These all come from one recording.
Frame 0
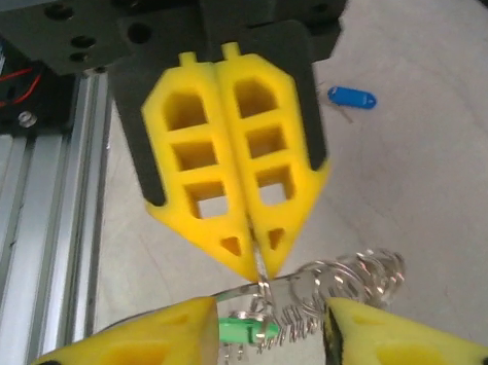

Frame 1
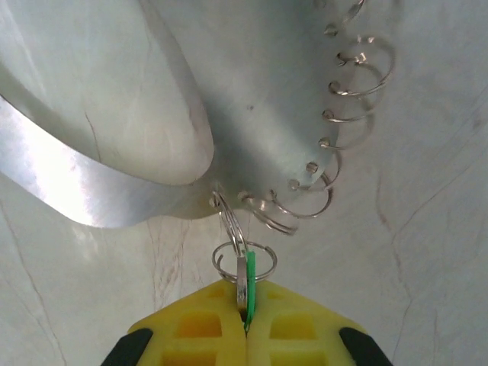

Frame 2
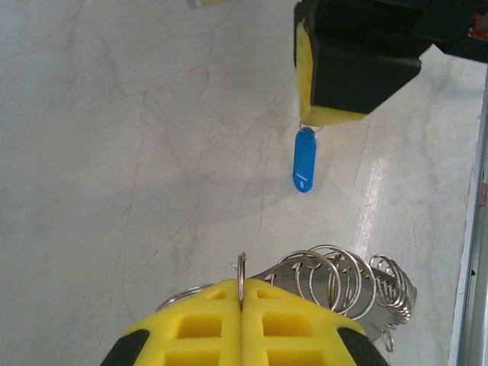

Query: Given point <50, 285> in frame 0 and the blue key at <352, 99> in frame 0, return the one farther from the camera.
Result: the blue key at <352, 99> in frame 0
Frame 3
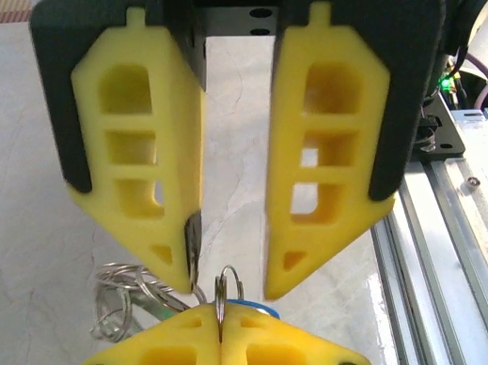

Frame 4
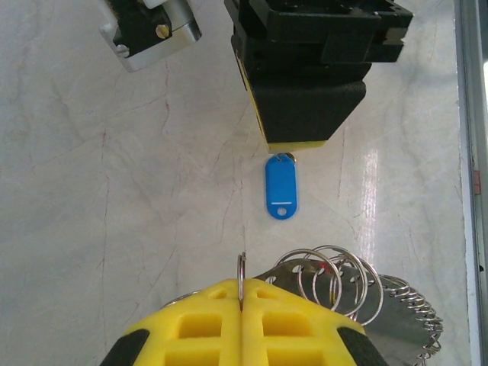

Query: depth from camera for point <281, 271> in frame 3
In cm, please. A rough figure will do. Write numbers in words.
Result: eight centimetres
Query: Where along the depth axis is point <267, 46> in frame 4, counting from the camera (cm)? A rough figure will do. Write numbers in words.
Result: thirteen centimetres
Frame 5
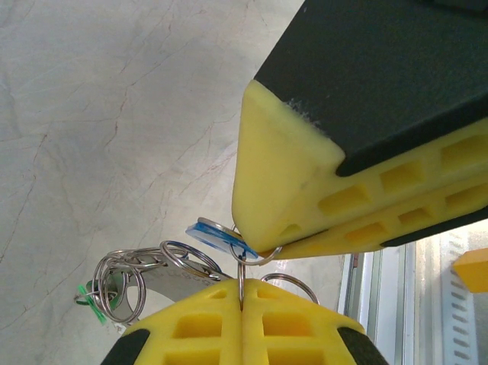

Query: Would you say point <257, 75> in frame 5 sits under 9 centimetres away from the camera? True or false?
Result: true
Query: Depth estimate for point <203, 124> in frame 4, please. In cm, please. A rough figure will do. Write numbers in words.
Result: twenty-four centimetres
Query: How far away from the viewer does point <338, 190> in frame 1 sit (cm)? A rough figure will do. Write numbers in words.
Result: twelve centimetres
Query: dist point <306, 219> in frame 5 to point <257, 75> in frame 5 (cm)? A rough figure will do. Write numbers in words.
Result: four centimetres
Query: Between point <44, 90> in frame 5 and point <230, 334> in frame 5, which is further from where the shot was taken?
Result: point <44, 90> in frame 5
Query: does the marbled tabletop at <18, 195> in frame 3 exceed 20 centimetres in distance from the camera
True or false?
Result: true
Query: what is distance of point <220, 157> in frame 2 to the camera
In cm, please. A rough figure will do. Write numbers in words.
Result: twenty-four centimetres
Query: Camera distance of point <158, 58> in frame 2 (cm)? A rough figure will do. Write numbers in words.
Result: twenty-six centimetres
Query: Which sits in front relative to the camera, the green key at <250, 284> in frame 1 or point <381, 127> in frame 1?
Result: the green key at <250, 284> in frame 1
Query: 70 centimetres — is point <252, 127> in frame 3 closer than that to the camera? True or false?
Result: true
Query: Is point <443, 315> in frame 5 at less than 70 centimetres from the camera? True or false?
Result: true
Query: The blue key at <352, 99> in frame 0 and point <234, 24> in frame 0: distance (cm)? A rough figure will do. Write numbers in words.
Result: thirty-one centimetres
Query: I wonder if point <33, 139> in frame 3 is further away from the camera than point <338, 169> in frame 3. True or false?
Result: true
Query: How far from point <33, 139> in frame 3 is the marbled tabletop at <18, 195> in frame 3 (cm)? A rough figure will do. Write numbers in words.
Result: eight centimetres
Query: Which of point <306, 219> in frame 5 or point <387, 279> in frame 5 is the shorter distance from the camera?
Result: point <306, 219> in frame 5
